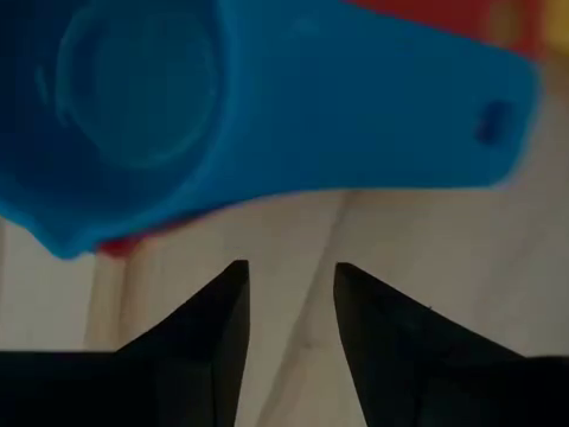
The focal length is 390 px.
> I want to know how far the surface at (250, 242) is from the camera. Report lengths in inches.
6.3 inches
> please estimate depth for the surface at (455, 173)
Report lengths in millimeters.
91 millimeters
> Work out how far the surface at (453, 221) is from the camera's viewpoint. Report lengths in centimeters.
15.3 centimeters
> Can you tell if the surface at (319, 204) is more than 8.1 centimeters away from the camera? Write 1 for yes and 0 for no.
1
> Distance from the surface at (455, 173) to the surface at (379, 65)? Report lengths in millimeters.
31 millimeters
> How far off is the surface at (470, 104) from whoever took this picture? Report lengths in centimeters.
8.6 centimeters
